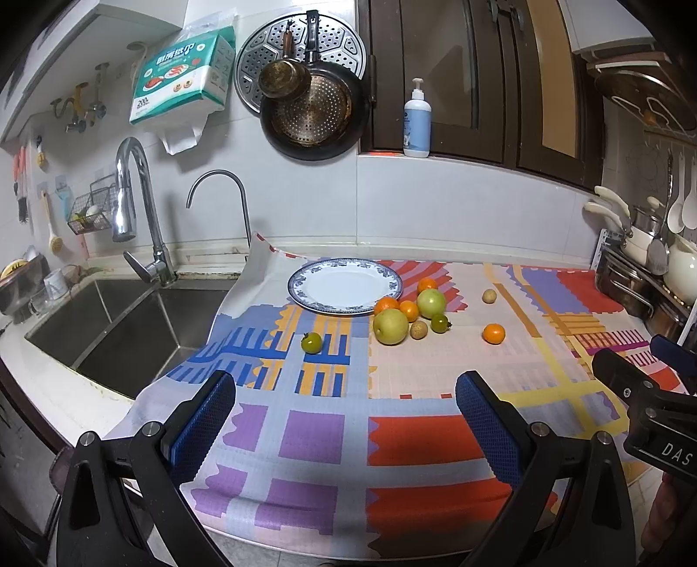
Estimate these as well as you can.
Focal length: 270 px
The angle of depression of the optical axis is 27 degrees.
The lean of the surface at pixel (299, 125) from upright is 5 degrees.
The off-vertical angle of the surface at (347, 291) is 89 degrees.
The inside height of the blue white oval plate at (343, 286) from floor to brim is 0.5 inches.
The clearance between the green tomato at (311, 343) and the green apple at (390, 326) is 2.9 inches.
